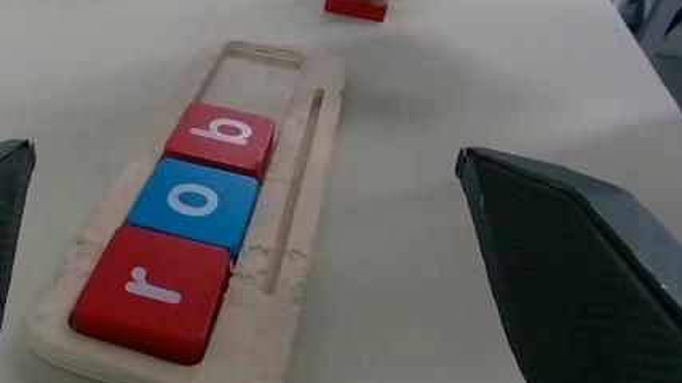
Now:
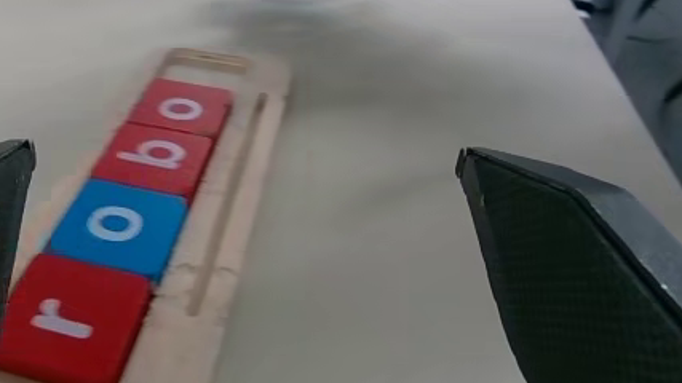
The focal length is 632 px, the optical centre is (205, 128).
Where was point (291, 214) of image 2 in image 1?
[350, 212]
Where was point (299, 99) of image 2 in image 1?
[352, 99]
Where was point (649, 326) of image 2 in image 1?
on the gripper
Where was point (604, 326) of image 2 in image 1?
on the gripper
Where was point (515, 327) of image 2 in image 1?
on the gripper
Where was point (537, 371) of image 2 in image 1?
on the gripper
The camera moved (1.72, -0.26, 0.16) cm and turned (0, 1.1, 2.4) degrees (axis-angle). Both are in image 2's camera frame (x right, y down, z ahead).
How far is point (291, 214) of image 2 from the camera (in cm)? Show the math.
Match in image 1: (350, 212)
Lens distortion: small
Corrected for the turn = (350, 212) rotated by (0, -1.1, -2.4) degrees = (341, 206)
Shift in x = 341 − 291 = 50 px
Pixels from centre = 341 − 205 = 136 px
Depth = (focal length × move right − pixels from centre × move ahead) ÷ shift = (632 × 1.72 − 136 × 0.16) ÷ 50 = (1087.04 − 21.76) ÷ 50 = 1065.28 ÷ 50 = 21.3 cm
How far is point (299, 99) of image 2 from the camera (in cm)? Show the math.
Match in image 1: (352, 99)
Lens distortion: small
Corrected for the turn = (352, 99) rotated by (0, -1.1, -2.4) degrees = (338, 93)
Shift in x = 338 − 299 = 39 px
Pixels from centre = 338 − 205 = 133 px
Depth = (focal length × move right − pixels from centre × move ahead) ÷ shift = (632 × 1.72 − 133 × 0.16) ÷ 39 = (1087.04 − 21.28) ÷ 39 = 1065.76 ÷ 39 = 27.3 cm
